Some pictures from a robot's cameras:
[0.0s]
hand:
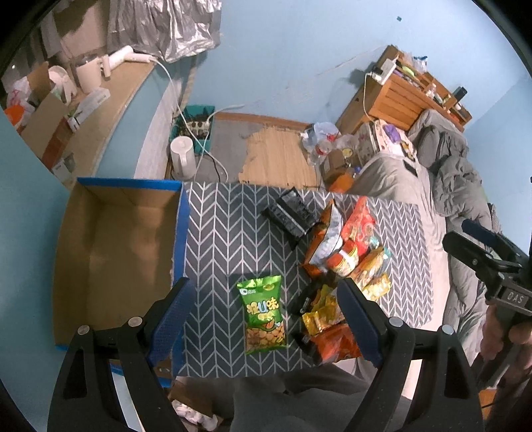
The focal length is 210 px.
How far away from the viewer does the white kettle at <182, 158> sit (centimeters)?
approximately 91.4 centimetres
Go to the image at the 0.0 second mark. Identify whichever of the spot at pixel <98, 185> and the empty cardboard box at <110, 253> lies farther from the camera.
the empty cardboard box at <110, 253>
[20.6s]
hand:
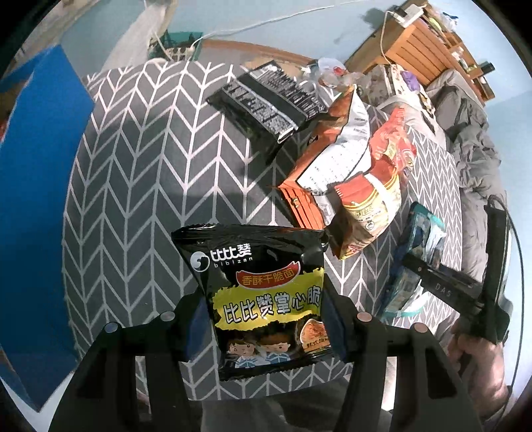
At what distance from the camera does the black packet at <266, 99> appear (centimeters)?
approximately 16.2 centimetres
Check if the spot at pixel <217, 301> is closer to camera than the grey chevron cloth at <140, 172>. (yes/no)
yes
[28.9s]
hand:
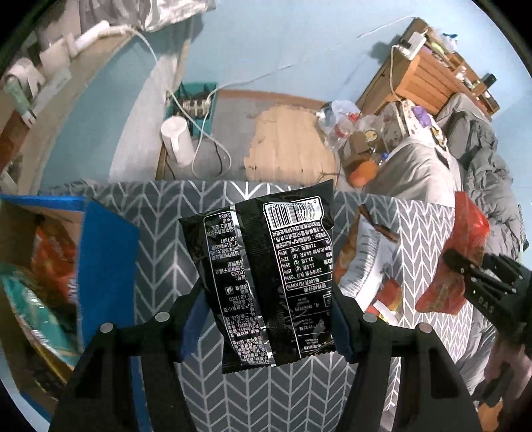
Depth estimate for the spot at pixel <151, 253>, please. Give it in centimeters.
approximately 21.1 centimetres
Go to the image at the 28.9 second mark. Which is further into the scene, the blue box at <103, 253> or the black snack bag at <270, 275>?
the blue box
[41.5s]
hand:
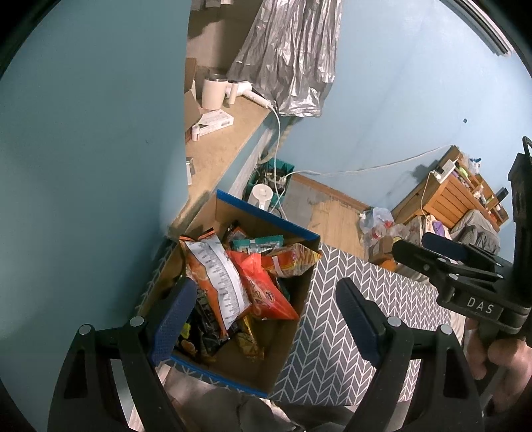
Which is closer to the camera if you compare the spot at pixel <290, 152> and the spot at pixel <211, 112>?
the spot at pixel <211, 112>
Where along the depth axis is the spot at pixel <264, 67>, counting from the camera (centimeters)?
approximately 71.4 centimetres
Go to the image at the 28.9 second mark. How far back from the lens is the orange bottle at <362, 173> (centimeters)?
approximately 97.6 centimetres
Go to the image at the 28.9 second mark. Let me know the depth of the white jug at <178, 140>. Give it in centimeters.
approximately 74.2 centimetres
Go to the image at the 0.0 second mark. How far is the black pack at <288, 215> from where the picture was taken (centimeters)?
approximately 39.2 centimetres
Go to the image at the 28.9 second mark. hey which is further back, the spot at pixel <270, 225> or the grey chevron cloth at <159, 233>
the grey chevron cloth at <159, 233>
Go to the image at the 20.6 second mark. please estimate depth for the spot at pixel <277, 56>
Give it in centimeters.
approximately 98.4 centimetres
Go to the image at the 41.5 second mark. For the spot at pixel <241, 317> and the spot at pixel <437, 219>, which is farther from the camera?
the spot at pixel <437, 219>
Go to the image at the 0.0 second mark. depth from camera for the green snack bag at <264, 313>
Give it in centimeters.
approximately 31.3 centimetres
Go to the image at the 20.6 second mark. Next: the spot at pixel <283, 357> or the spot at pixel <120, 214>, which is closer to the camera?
the spot at pixel <283, 357>
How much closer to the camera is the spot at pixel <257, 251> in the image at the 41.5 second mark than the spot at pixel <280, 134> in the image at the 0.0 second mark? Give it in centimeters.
105.9 centimetres
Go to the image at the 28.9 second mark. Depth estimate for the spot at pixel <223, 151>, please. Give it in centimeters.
approximately 102.2 centimetres
